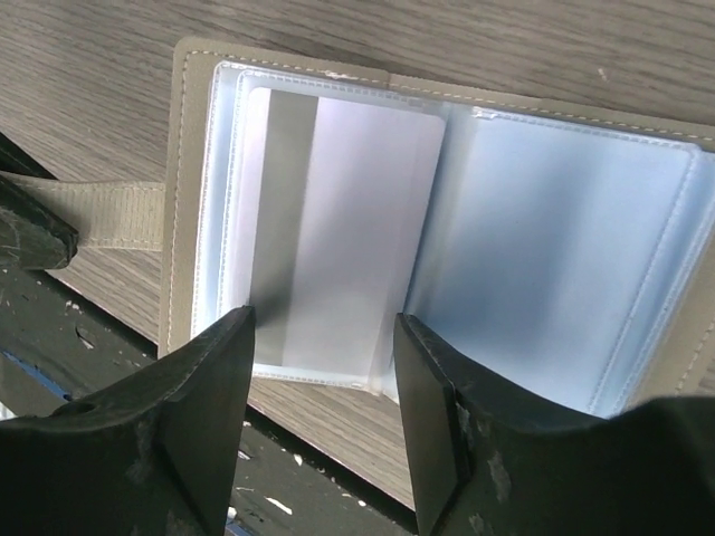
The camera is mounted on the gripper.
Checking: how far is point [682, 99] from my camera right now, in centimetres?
12.0 cm.
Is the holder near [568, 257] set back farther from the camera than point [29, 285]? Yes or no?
No.
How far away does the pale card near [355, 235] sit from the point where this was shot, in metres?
0.139 m.
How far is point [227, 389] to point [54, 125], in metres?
0.174 m.
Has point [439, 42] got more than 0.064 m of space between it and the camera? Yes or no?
Yes.
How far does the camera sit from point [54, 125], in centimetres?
21.1 cm.
